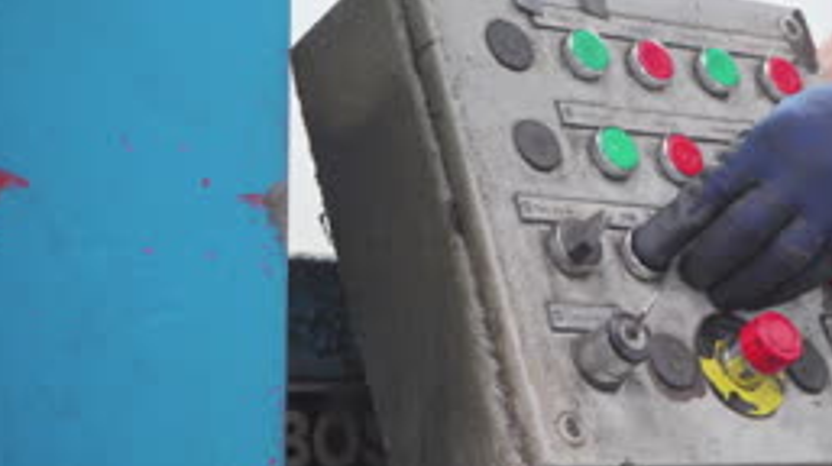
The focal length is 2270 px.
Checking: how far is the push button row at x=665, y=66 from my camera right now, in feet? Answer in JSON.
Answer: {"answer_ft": 4.6}
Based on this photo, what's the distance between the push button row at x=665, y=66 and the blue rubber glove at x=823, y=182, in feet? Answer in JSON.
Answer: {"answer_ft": 0.5}
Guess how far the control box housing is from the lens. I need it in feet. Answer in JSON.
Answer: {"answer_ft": 4.1}
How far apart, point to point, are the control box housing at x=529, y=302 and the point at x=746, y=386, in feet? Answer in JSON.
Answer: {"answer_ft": 0.5}
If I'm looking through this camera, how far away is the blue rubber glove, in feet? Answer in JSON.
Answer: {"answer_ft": 4.3}
